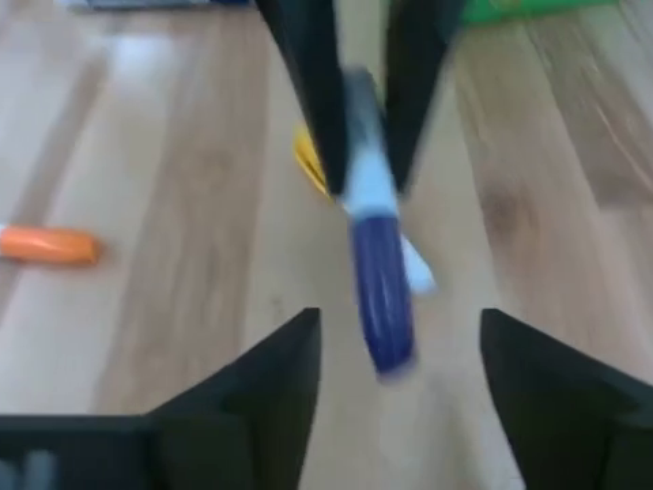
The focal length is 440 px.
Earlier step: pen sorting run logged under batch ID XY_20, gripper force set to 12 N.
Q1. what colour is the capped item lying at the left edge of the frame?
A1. It's orange, with a bit of white at the frame edge.

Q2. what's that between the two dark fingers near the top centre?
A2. It looks like a marker or pen with a pale body, pointing cap-end down.

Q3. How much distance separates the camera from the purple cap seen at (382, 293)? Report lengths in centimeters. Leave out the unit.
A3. 9

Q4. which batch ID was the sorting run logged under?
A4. XY_20

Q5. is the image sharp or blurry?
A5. It's blurry overall, with soft edges on most of the objects.

